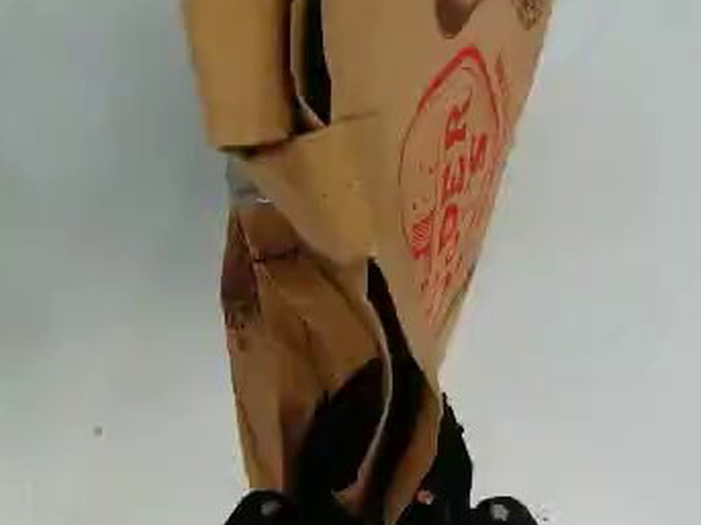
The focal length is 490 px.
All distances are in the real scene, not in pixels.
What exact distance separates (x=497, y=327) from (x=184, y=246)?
0.363 metres

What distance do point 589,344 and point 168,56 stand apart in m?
0.562

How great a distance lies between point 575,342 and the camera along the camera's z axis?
589mm

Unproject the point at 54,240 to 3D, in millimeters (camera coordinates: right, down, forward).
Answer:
(-286, -20, 495)

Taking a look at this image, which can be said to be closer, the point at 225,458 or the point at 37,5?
the point at 37,5

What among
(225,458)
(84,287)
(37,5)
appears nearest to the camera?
(37,5)

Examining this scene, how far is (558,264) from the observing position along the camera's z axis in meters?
0.561

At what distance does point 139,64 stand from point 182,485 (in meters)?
0.458

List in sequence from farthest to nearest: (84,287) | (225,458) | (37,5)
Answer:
1. (225,458)
2. (84,287)
3. (37,5)

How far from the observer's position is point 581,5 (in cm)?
49.6

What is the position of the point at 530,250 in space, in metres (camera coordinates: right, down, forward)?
(0.208, -0.013, 0.553)

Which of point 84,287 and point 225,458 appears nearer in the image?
point 84,287

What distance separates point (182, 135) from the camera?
48.6cm

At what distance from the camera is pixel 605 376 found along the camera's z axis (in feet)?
1.991

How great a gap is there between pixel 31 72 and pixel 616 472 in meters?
0.833

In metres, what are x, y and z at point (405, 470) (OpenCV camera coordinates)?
(0.016, 0.061, 0.135)

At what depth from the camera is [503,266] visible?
0.554 metres

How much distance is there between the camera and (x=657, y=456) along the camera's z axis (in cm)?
65.1

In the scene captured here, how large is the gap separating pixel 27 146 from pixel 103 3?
0.144 m

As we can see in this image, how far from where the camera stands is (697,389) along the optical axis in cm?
62.9

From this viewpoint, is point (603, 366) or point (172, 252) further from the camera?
point (603, 366)

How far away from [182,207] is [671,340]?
2.020 feet

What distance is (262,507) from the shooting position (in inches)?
4.75
